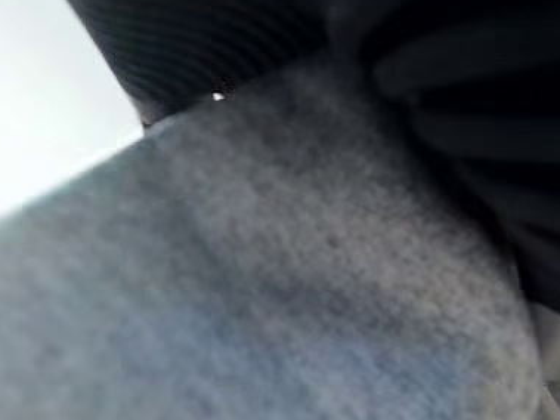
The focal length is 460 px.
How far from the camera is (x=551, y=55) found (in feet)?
0.15

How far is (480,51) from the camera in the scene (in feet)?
0.17

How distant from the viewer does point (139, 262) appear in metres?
0.07

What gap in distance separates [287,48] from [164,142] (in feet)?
0.08

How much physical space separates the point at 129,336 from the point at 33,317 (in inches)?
0.49

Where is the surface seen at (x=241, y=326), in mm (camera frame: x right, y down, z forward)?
(-6, 18, 72)

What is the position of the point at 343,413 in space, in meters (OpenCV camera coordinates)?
(0.010, 0.032, 0.069)

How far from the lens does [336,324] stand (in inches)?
2.92

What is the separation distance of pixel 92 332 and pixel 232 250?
0.078 feet

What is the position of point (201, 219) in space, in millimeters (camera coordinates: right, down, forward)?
(-12, 2, 76)

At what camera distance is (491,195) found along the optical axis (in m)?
0.07

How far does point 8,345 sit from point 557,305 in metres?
0.08

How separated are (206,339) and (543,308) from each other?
0.06 metres

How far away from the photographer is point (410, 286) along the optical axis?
0.244ft

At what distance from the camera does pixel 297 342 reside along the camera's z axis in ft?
0.24

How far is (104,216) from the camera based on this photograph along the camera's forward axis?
0.234 feet

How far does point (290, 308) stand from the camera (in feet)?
0.24

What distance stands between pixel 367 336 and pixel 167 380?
0.03 m
